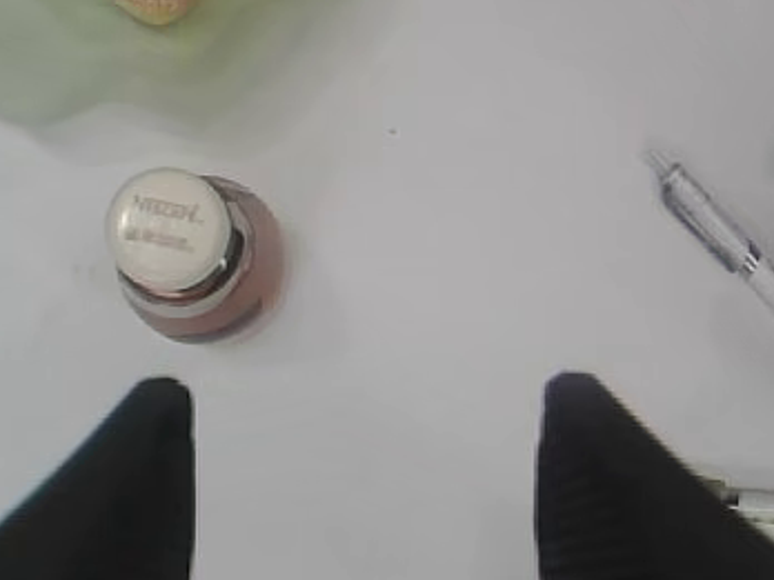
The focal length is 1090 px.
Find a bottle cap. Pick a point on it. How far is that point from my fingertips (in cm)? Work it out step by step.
Where the fingertips would meet: pixel (369, 454), depth ~ 12.0 cm
Bottle cap: pixel (165, 223), depth ~ 28.7 cm
Ahead = object depth - fingertip depth = 28.7 - 12.0 = 16.7 cm
Right of the fingertips ~ -5.0 cm
Down from the fingertips ~ -1.7 cm
Total distance = sqrt(ahead**2 + right**2 + down**2) = sqrt(16.7**2 + (-5.0)**2 + (-1.7)**2) = 17.5 cm
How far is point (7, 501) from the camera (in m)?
0.434
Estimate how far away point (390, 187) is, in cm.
46.0
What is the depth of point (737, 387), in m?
0.448
